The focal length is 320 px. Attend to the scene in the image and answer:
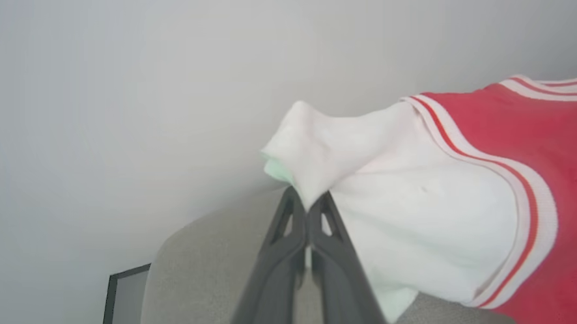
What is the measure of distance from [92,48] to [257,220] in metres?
0.289

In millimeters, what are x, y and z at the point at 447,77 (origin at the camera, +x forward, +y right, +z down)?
(429, 224, -120)

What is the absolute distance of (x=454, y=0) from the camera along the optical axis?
1.104 ft

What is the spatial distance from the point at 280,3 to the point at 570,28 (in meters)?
0.380

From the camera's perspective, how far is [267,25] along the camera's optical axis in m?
0.357

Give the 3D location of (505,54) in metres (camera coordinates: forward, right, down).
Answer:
(0.403, 0.294, -0.146)

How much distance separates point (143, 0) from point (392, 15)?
0.889 feet

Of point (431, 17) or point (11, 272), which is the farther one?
point (11, 272)

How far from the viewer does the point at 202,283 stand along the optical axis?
0.407 metres

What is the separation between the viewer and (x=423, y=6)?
0.342 metres

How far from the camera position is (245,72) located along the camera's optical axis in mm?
413

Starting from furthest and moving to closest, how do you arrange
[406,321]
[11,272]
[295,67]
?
[11,272]
[295,67]
[406,321]

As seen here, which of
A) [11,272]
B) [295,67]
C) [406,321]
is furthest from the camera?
[11,272]

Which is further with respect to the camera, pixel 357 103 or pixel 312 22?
pixel 357 103

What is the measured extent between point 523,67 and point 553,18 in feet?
0.252

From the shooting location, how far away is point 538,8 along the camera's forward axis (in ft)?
1.141

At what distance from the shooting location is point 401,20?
1.163 ft

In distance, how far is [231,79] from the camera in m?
0.422

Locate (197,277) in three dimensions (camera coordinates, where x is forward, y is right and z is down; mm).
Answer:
(415, -112, 143)

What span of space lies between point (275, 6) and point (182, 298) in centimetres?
35.9

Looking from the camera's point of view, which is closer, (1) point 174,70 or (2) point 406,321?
(2) point 406,321

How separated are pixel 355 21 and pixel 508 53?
0.226 m

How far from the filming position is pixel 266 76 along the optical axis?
1.375 feet
